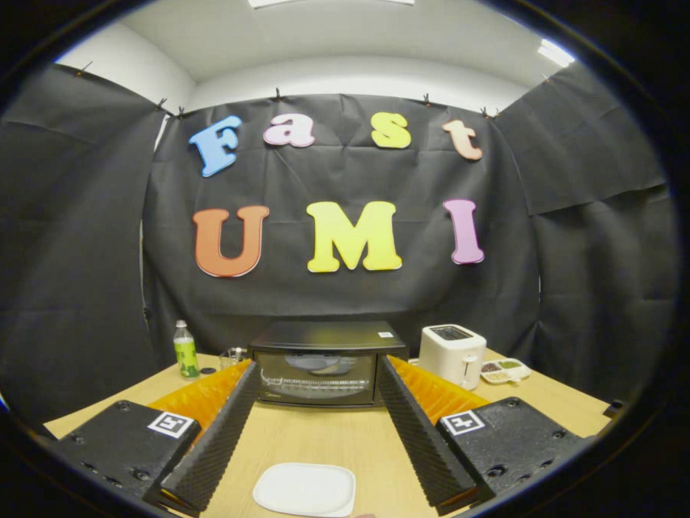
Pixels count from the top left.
The estimated depth of the small divided dish @ (504, 371) from the camera is 20.9 inches.
The distance between the camera and the surface at (349, 449) comes out to 12.4 inches.
Taking depth into account, the surface at (206, 262) and the small divided dish @ (504, 371) are 42.3 inches apart.
From the surface at (527, 336) to the surface at (402, 289) it is 29.2 inches.
Between the surface at (473, 274) and the surface at (163, 188), the distance is 53.4 inches.
